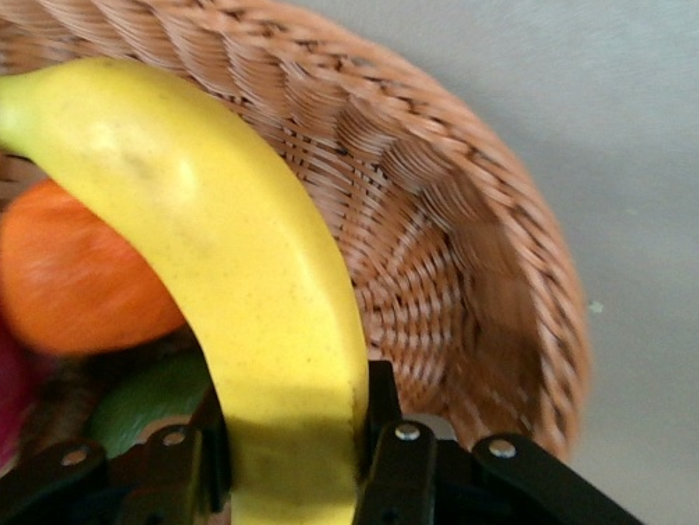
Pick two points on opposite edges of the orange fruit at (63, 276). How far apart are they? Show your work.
True span ≈ 6.0 cm
Edge pixels: (7, 209), (123, 349)
Span in the image = √((123 - 7)² + (349 - 209)²) = 182 px
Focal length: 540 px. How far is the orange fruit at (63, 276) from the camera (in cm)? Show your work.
Depth = focal length × true span / span in the image = 540 × 6.0 / 182 = 17.8 cm
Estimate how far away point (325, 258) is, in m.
0.124
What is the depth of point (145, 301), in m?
0.179
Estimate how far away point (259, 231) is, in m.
0.117
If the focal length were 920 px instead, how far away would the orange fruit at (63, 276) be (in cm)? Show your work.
Depth = focal length × true span / span in the image = 920 × 6.0 / 182 = 30.3 cm
